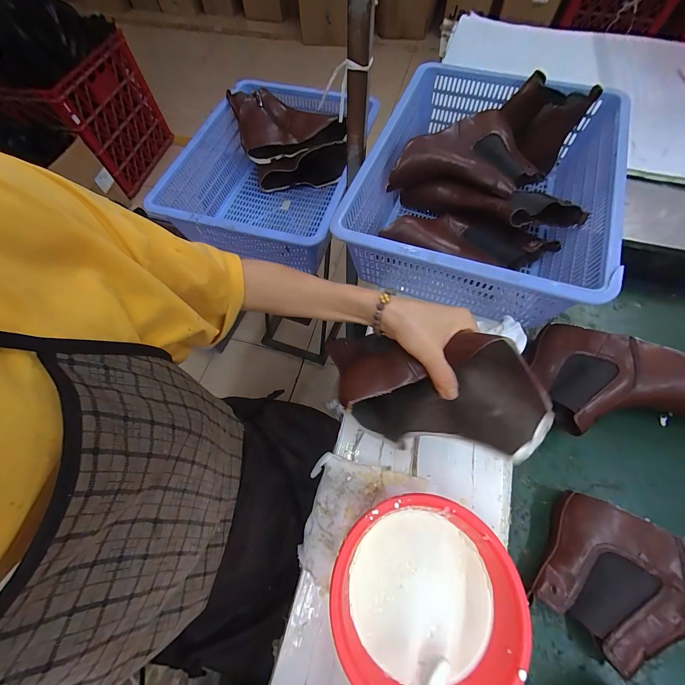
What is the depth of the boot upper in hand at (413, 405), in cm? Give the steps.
Opposite edges: (336, 367), (552, 405)
Real size ≈ 24.9 cm
Size in pixels = sqrt((552 - 336)^2 + (405 - 367)^2) = 219 px
Focal length ≈ 300 px
Depth = focal length * real size / size in pixels = 300 * 24.9 / 219 = 34.1 cm
